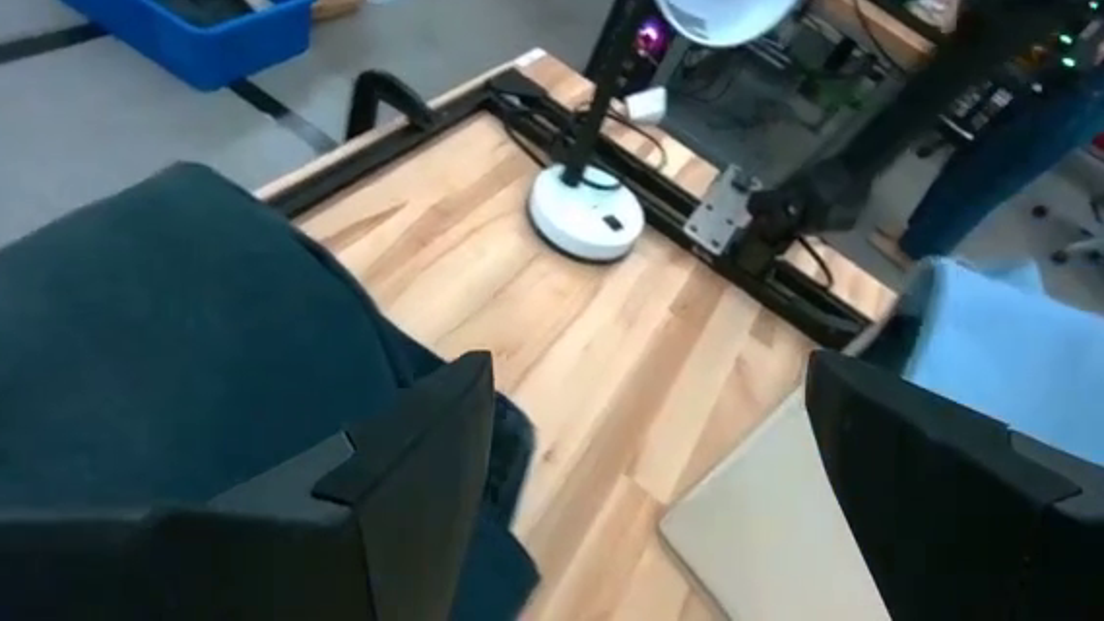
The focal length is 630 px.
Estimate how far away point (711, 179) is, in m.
0.859
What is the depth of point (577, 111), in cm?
80.4
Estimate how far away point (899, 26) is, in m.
1.867
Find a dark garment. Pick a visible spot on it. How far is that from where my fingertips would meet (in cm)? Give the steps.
Where the fingertips would meet: pixel (648, 387), depth ≈ 11.0 cm
Dark garment: pixel (1017, 152), depth ≈ 203.8 cm
Ahead = object depth - fingertip depth = 203.8 - 11.0 = 192.8 cm
Right of the fingertips ≈ 139.0 cm
Down from the fingertips ≈ -42.8 cm
Total distance = sqrt(ahead^2 + right^2 + down^2) = sqrt(192.8^2 + 139.0^2 + (-42.8)^2) = 241.5 cm
